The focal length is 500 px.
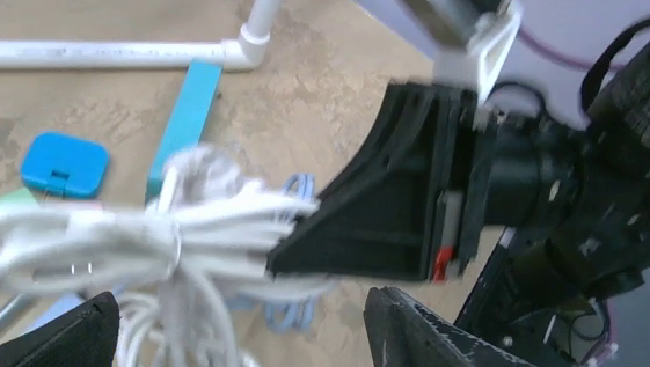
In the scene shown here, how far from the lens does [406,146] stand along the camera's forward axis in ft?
0.786

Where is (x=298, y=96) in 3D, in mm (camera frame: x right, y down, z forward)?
(-33, -101, 588)

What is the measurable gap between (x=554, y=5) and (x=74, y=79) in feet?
1.879

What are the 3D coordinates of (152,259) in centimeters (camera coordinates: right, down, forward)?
(-7.7, 3.4, 21.5)

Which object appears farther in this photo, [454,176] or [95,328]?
[454,176]

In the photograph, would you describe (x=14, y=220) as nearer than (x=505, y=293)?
Yes

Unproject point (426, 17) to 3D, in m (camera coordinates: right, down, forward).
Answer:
(0.048, -0.079, 0.250)

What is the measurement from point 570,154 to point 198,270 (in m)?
0.196

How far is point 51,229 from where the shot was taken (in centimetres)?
18.5

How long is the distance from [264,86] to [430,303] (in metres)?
0.299

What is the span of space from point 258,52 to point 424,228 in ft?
1.198

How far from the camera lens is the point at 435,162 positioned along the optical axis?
24.3 centimetres

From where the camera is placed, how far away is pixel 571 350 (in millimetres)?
523

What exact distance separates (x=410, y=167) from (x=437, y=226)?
0.105 feet

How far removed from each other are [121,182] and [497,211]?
32.5 centimetres

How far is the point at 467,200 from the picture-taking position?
24.5 cm

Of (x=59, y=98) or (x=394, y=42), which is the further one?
(x=394, y=42)

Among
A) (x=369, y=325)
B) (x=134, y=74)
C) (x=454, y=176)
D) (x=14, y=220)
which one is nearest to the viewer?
(x=369, y=325)

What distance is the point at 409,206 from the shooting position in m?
0.255

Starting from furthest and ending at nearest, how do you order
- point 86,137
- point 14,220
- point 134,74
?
point 134,74
point 86,137
point 14,220

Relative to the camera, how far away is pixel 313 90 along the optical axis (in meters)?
0.602

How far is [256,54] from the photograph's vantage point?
0.555m

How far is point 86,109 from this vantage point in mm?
467
